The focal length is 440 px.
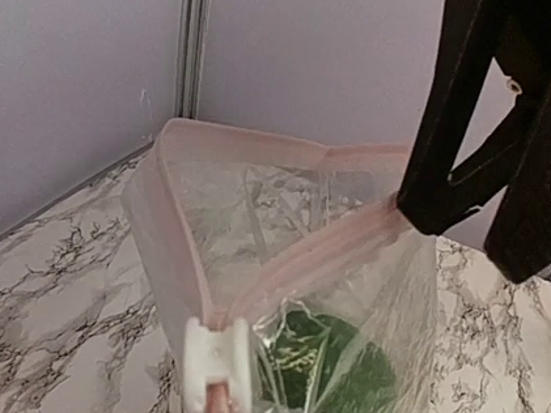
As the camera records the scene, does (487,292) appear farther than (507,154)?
Yes

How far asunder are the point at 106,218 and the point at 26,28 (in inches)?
10.80

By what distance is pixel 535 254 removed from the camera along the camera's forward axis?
80 millimetres

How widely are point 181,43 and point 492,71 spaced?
1.698 ft

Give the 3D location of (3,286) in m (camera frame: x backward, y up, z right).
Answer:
(-0.446, -0.093, -0.319)

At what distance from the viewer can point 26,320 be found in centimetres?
41.6

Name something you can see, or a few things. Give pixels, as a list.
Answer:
- pinkish zipper (308,247)

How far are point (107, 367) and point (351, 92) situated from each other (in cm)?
51.4

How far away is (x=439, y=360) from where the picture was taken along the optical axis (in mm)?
457

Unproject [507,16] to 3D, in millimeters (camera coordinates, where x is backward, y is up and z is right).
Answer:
(-98, 50, 60)

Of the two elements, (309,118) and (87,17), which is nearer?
(87,17)

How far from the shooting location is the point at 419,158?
4.01 inches

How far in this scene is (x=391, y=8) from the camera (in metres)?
0.573

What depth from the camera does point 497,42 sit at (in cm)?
9.8

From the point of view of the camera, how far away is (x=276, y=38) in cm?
67.9

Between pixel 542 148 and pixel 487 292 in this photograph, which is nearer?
pixel 542 148

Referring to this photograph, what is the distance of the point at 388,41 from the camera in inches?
23.57

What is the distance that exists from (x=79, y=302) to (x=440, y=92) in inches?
17.99
